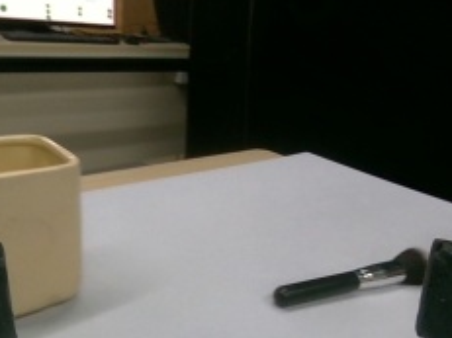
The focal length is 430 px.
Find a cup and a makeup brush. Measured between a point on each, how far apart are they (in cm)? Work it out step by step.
Cup: pixel (2, 206), depth ~ 25.2 cm
Makeup brush: pixel (404, 270), depth ~ 37.1 cm
Difference across the image ~ 30.8 cm
Depth difference = 37.1 - 25.2 = 11.9 cm
Straight-line distance = sqrt(difference across the image**2 + depth difference**2) = sqrt(30.8**2 + 11.9**2) = 33.0 cm
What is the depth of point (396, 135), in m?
1.091
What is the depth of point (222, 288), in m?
0.352
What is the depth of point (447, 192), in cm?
100.5
